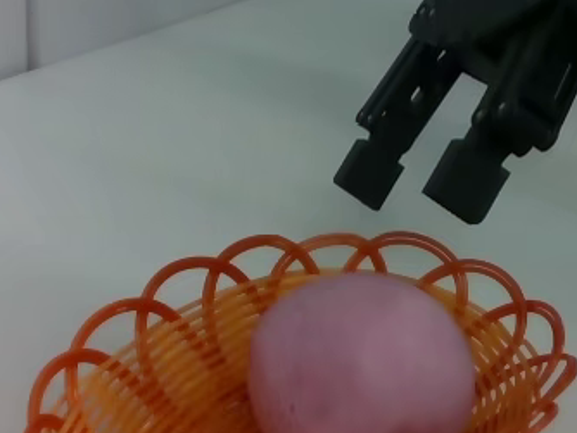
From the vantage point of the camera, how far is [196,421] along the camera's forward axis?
29.3 cm

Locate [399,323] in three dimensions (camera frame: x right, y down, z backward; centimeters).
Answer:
(2.9, 2.7, -26.9)

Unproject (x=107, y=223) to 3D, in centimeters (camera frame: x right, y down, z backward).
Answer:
(-7.2, 0.3, -42.1)

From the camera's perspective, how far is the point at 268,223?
1.422ft

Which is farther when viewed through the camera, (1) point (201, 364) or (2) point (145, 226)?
(2) point (145, 226)

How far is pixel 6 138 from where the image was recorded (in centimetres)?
48.5

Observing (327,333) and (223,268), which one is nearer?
(327,333)

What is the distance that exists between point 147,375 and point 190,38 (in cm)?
38.4

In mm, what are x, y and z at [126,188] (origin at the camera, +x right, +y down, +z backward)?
(-69, -12, -450)

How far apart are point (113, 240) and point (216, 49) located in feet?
0.82

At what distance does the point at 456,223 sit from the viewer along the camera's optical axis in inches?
17.67

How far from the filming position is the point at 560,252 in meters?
0.43

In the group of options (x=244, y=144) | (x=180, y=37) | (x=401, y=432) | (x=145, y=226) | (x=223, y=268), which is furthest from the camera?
(x=180, y=37)

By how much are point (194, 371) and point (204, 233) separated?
12.1 cm

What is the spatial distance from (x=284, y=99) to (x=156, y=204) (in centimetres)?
14.8

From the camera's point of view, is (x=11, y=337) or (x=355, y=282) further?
(x=11, y=337)

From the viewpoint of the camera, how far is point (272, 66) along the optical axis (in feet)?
2.01

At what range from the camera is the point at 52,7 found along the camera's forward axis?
564mm

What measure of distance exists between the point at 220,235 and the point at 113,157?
85mm

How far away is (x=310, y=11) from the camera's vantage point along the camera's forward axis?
2.370 ft

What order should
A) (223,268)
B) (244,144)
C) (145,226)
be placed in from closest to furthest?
1. (223,268)
2. (145,226)
3. (244,144)

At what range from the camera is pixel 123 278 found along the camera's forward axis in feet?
1.26
